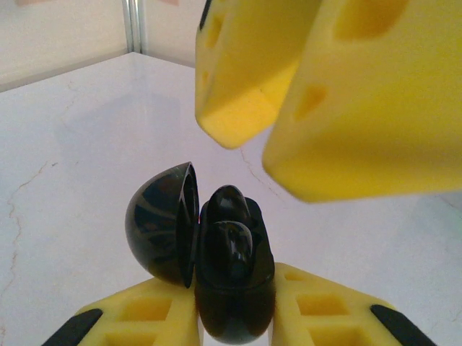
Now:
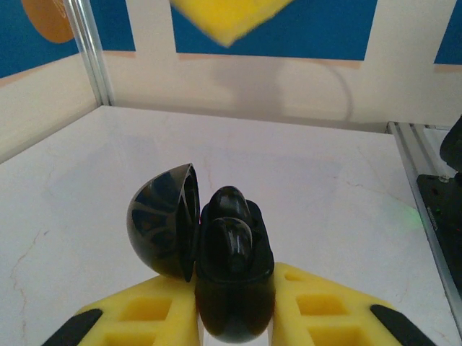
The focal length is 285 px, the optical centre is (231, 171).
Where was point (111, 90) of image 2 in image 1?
[145, 37]
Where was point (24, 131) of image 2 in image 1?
[47, 59]
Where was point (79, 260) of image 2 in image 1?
[86, 200]
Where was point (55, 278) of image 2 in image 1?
[56, 214]
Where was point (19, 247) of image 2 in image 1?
[23, 174]
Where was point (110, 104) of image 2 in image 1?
[141, 52]
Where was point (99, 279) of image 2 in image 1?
[105, 224]
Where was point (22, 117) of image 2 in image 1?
[47, 43]
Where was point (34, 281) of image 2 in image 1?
[32, 212]
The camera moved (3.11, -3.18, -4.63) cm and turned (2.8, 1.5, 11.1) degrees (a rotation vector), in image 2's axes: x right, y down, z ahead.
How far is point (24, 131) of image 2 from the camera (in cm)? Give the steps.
In image 1: (47, 59)
Lens distortion: small
With the camera's turn undone = (47, 59) rotated by (-2.8, -1.5, -11.1) degrees = (22, 111)
Disparity in y = 111 - 131 = -20 px
Pixels from centre = 111 - 171 = -60 px
Depth = (focal length * move down - pixels from centre * move ahead) / disparity = (285 * (-3.18) - (-60) * (-4.63)) / (-20) = (-906.3 - 277.8) / (-20) = -1184.1 / (-20) = 59.2 cm
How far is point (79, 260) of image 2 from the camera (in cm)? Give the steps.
In image 1: (86, 200)
Lens distortion: small
With the camera's turn undone = (86, 200) rotated by (-2.8, -1.5, -11.1) degrees = (85, 243)
Disparity in y = 243 - 260 = -17 px
Pixels from centre = 243 - 171 = 72 px
Depth = (focal length * move down - pixels from centre * move ahead) / disparity = (285 * (-3.18) - 72 * (-4.63)) / (-17) = (-906.3 - (-333.36)) / (-17) = -572.94 / (-17) = 33.7 cm
